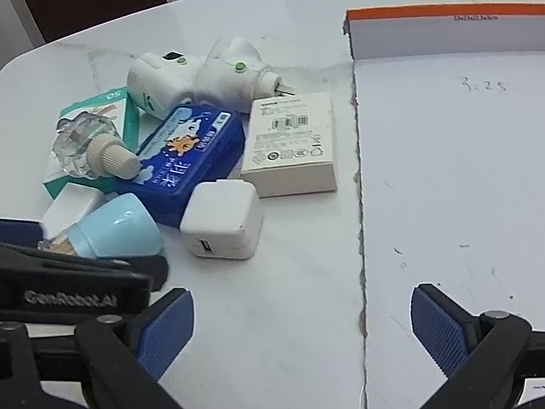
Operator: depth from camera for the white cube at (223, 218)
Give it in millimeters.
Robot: 260 mm
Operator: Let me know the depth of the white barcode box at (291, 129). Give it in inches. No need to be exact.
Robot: 12 in
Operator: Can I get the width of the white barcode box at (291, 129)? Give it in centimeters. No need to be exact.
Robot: 6 cm
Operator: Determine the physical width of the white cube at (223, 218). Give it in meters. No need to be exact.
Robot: 0.05 m
